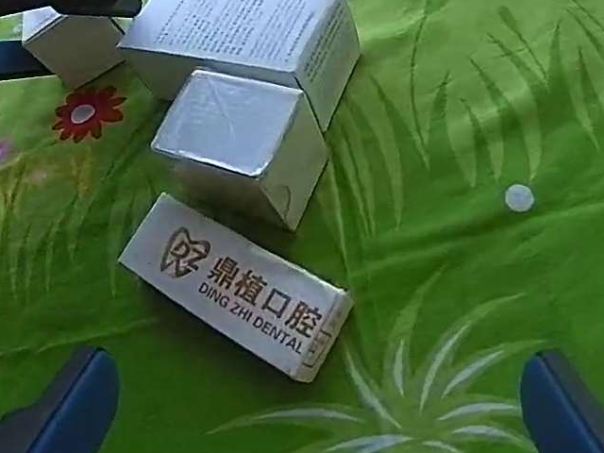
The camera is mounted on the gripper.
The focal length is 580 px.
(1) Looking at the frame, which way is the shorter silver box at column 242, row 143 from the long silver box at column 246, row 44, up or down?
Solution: down
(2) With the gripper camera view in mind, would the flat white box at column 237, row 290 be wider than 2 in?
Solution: no
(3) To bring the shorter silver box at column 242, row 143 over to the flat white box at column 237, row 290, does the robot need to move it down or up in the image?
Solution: down
